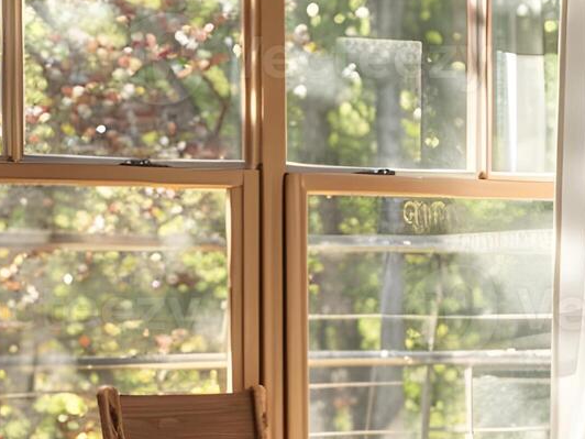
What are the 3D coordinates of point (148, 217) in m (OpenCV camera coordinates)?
(-0.30, 0.00, 3.16)

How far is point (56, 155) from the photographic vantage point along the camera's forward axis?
3102 mm

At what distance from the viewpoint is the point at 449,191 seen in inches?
130

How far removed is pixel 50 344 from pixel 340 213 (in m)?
0.70

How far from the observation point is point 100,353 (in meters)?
3.09

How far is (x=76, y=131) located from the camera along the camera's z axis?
10.2 ft

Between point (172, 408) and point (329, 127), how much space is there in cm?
74

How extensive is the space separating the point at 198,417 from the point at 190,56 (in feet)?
2.56

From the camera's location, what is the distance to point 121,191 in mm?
3138

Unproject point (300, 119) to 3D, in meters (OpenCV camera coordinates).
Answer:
(0.02, -0.22, 3.26)

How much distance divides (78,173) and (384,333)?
2.49ft

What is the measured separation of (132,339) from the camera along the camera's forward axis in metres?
3.12

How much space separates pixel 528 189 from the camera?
3.36m

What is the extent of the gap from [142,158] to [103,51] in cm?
24

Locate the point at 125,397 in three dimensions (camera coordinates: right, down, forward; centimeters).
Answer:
(-33, 35, 291)

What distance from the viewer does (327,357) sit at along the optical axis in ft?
10.6

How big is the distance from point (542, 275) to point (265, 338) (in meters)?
0.68

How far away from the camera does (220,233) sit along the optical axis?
126 inches
